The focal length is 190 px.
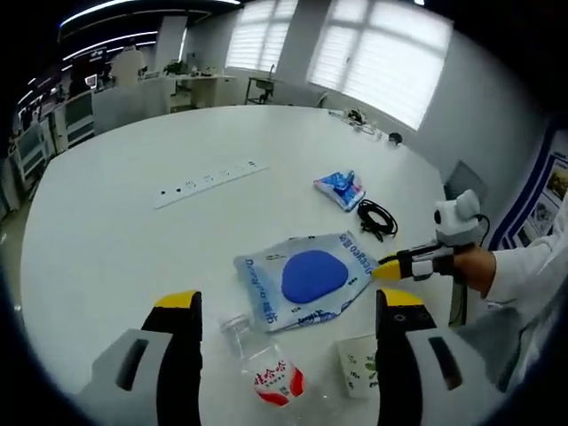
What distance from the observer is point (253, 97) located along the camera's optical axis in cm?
280.6

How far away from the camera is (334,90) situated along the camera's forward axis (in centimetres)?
211.5

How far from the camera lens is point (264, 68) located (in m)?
2.667

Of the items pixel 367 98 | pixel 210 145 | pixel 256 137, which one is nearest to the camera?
pixel 210 145

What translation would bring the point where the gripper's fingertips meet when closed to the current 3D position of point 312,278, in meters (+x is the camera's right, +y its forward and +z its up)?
(0.036, 0.132, -0.045)

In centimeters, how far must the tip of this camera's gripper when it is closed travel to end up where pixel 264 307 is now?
10.3

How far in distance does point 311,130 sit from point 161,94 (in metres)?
0.845

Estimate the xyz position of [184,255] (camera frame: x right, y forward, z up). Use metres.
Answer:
(-0.153, 0.237, -0.063)

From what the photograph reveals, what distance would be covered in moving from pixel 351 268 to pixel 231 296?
0.631 ft

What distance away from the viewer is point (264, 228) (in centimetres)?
31.7

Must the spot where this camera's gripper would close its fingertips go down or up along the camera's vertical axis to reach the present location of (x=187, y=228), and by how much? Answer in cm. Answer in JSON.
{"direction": "up", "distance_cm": 2.3}

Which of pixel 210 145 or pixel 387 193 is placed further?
pixel 387 193

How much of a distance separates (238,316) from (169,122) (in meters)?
0.724

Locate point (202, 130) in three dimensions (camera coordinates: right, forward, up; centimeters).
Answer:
(-30.2, 56.0, 28.4)

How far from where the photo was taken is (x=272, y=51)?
241.7cm

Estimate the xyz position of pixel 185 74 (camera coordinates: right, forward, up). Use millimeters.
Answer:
(-1754, 2163, 2329)

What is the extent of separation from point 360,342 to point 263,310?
118 millimetres

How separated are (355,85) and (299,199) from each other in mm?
2368

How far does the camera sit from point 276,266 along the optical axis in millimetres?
254

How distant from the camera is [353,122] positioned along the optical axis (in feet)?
4.478

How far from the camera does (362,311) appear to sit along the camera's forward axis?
0.240 m

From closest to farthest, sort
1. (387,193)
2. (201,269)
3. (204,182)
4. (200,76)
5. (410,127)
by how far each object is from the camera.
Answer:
(201,269), (204,182), (387,193), (410,127), (200,76)

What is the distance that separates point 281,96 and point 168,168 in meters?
1.308

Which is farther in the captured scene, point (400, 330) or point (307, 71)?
point (307, 71)

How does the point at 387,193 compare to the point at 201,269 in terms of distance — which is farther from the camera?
the point at 387,193

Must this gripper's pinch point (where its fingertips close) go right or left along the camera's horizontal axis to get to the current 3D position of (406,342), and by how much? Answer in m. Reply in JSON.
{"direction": "right", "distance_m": 0.052}

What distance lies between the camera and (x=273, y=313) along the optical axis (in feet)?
0.664
